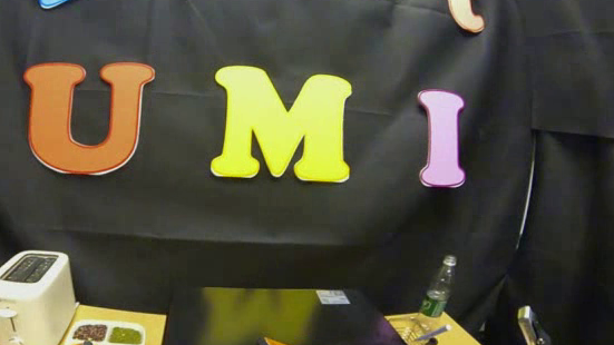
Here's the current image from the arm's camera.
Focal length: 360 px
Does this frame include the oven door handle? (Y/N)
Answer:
N.
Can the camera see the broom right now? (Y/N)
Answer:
N.
